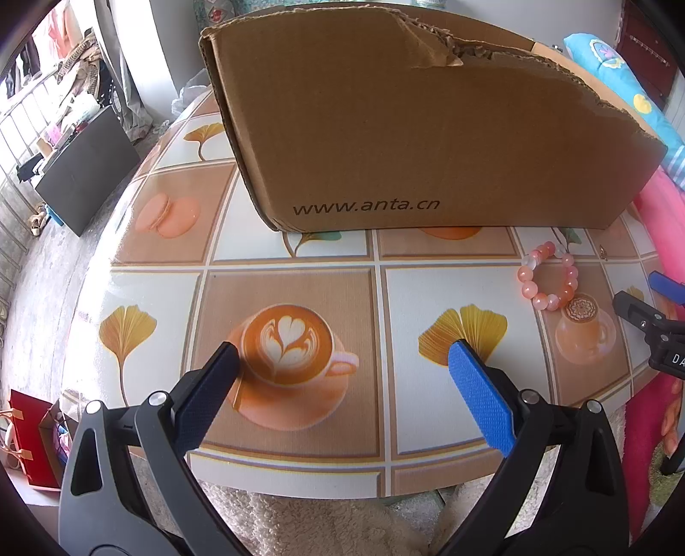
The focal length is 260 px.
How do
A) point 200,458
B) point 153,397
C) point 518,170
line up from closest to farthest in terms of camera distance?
1. point 153,397
2. point 200,458
3. point 518,170

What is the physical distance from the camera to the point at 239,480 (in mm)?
85

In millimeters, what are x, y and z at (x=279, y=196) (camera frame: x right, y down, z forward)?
(-32, -38, 122)

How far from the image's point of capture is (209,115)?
22.9 centimetres

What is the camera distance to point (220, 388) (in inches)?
3.54

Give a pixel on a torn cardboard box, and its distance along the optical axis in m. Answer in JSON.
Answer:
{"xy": [428, 115], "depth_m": 0.085}

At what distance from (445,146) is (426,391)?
10.9cm

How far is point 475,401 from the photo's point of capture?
81 millimetres

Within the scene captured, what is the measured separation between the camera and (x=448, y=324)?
0.122 metres

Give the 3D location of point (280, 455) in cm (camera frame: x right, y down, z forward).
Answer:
(-2.8, 7.9, 9.3)

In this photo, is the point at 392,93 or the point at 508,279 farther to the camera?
the point at 508,279

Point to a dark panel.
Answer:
(86,170)

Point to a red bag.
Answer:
[30,445]

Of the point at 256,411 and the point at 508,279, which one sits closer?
the point at 256,411

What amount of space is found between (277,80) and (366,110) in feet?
0.113

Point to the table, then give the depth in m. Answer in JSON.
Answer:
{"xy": [291, 265], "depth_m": 0.139}

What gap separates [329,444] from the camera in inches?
3.79

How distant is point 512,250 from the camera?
5.64 inches

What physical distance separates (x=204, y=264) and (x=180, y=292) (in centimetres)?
2.2

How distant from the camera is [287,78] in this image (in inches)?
2.70

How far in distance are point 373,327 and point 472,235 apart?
8.6cm
